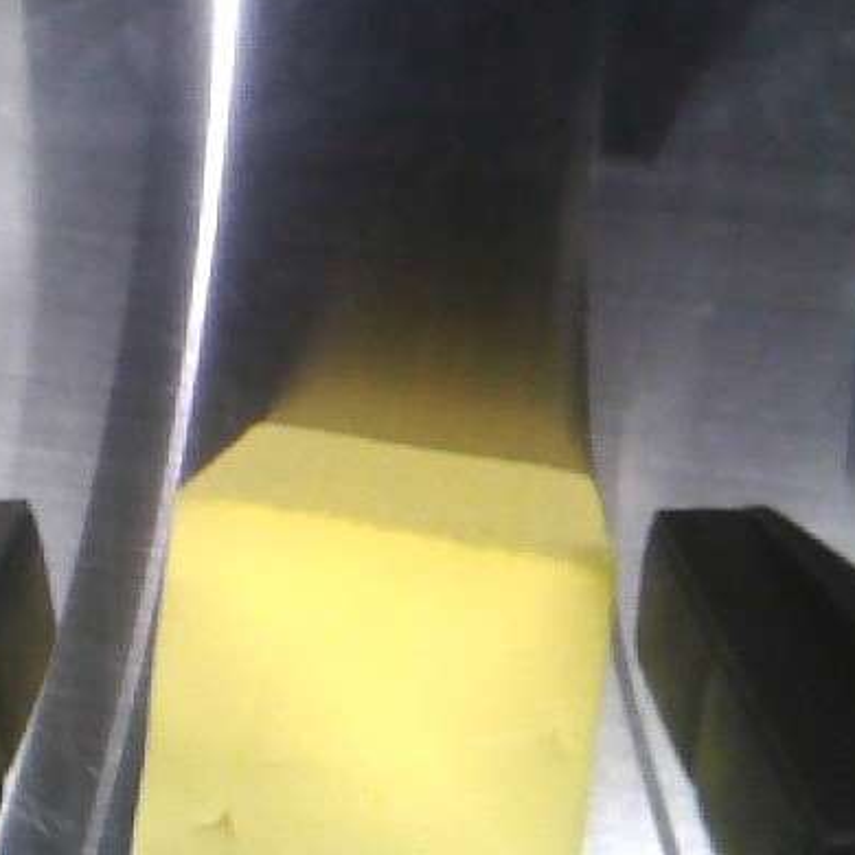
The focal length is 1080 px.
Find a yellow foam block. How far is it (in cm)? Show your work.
Pixel: (380, 658)
Edge pixels: (159, 634), (602, 681)
Size in the image = sqrt((602 - 159)**2 + (681 - 634)**2) = 445 px
Physical size ~ 4.9 cm
Depth = focal length * physical size / size in the image = 1080 * 4.9 / 445 = 11.9 cm
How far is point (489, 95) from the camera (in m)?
0.173
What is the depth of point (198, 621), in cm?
12.4
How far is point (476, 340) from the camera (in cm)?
17.6
